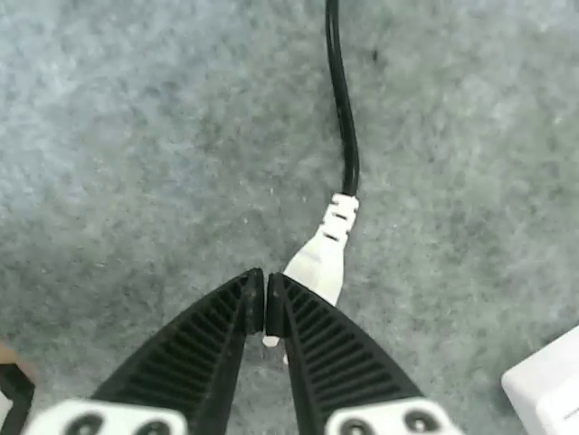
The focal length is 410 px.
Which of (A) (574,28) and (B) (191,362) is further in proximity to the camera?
(A) (574,28)

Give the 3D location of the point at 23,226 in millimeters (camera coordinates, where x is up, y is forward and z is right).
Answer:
(-4, 138, -87)

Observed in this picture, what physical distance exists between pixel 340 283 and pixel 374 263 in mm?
17

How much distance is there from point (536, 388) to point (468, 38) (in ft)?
0.398

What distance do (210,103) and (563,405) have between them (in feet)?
0.500

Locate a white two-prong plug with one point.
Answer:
[319,262]

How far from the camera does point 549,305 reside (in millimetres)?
155

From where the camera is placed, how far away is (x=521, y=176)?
149 mm

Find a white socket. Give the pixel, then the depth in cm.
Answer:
(549, 392), 13.4 cm

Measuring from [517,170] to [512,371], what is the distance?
74 millimetres

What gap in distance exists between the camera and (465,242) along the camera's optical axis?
15.0 centimetres

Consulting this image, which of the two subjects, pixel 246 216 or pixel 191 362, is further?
pixel 246 216

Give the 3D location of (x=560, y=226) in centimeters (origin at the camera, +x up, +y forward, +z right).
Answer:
(-0.5, 15.2, 10.2)

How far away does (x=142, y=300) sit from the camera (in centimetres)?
14.2

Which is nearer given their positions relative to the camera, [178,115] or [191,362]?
[191,362]

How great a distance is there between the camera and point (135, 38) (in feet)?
0.439

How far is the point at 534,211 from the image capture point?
151 mm

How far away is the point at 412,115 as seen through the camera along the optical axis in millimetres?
144

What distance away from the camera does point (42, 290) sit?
0.462ft
